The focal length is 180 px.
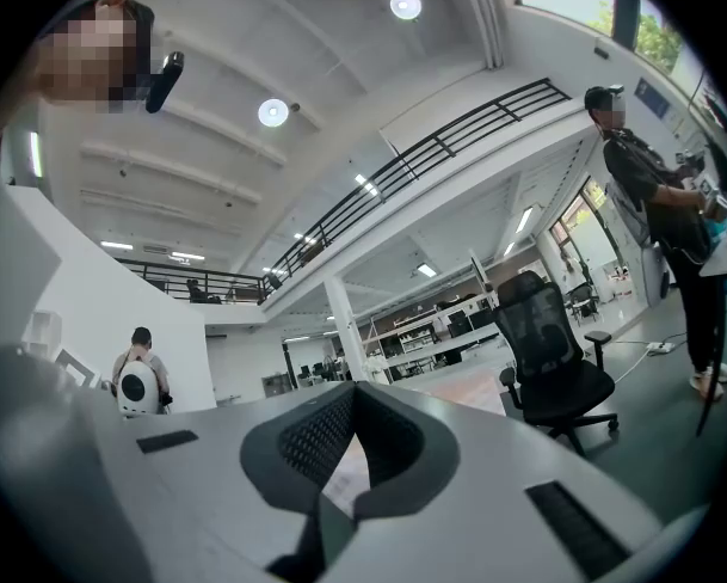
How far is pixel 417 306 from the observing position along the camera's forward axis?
641.4 centimetres

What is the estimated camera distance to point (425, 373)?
2746mm

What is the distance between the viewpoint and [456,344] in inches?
80.38

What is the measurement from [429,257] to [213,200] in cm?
606.3

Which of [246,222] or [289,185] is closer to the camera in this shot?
[289,185]

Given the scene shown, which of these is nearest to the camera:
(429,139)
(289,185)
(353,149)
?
(429,139)

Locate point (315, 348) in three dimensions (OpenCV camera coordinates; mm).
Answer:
(-1536, 1836, 5529)

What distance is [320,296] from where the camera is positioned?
416.0cm

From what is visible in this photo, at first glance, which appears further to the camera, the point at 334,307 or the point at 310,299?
the point at 310,299

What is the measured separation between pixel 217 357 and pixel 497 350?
577.9 centimetres

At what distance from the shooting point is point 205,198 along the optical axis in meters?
3.733

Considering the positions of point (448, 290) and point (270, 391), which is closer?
point (270, 391)

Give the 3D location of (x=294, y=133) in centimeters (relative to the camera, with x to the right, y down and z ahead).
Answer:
(-169.8, -396.9, 344.4)

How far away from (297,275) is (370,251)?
1632mm

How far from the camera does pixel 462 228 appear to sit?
124.49 inches

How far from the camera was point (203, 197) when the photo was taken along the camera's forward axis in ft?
12.015

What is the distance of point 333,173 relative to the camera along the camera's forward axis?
3.958 metres

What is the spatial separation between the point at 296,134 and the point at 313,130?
0.431 m

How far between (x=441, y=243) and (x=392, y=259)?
3.504 ft

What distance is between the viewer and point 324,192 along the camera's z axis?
174.05 inches

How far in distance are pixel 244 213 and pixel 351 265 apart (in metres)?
4.490

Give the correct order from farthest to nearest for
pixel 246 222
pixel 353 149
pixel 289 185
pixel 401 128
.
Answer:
1. pixel 246 222
2. pixel 289 185
3. pixel 353 149
4. pixel 401 128

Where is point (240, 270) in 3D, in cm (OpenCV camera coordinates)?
(-438.0, -75.3, 561.6)
